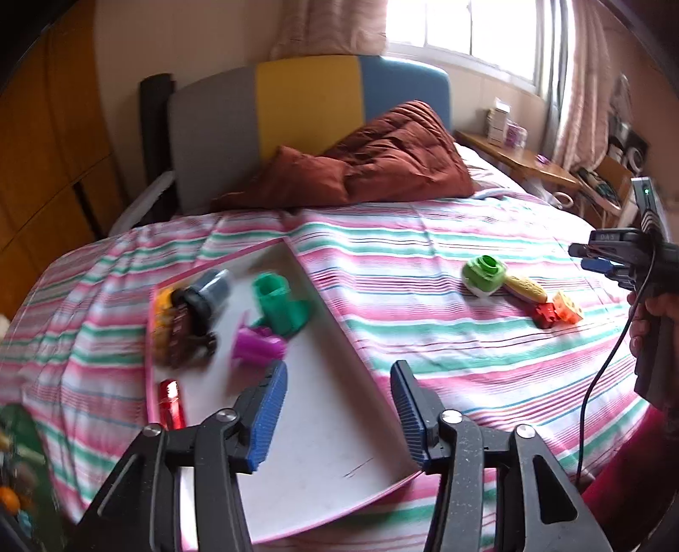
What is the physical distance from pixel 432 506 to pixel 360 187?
0.447 m

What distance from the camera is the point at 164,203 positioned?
2.811ft

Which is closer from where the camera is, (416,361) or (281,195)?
(416,361)

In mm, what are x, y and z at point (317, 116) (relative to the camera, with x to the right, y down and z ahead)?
(-71, -637, 760)

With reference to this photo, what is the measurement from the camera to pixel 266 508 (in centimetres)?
14.3

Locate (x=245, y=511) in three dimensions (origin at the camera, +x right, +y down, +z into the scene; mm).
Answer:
(-70, 164, 139)

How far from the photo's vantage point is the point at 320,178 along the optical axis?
1.306 feet

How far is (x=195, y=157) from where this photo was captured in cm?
78.2

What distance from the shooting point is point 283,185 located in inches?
15.45

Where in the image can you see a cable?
[598,374]

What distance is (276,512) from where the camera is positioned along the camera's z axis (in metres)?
0.141

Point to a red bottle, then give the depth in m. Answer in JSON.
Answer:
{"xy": [172, 404], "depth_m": 0.179}

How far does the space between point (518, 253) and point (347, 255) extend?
300 millimetres

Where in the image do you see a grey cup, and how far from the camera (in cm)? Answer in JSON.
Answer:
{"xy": [212, 293], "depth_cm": 24.7}

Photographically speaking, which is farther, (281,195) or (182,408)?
(281,195)

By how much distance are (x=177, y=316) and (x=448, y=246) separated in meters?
0.368

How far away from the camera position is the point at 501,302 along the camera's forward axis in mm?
291

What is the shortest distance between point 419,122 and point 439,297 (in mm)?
494

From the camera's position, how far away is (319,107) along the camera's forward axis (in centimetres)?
74.0

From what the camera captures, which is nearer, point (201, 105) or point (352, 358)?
point (352, 358)
